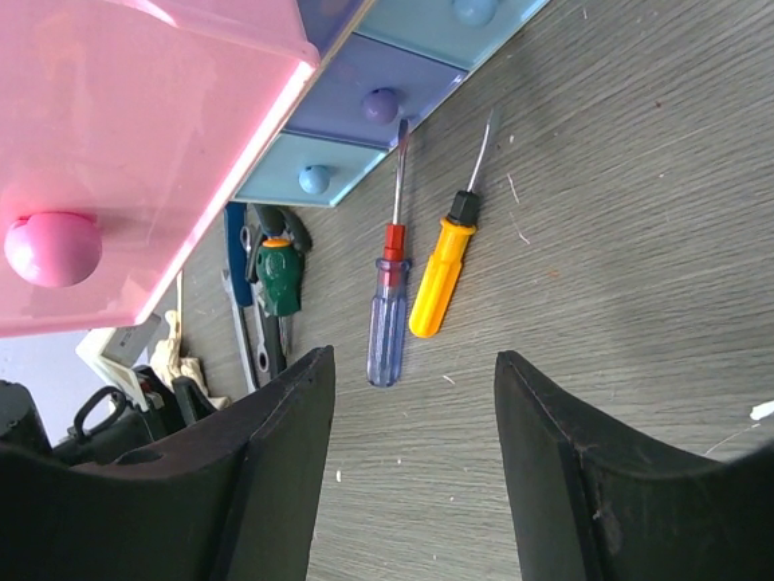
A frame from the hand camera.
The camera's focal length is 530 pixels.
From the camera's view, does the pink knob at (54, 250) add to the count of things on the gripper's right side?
no

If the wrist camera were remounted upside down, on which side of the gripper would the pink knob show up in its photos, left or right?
right

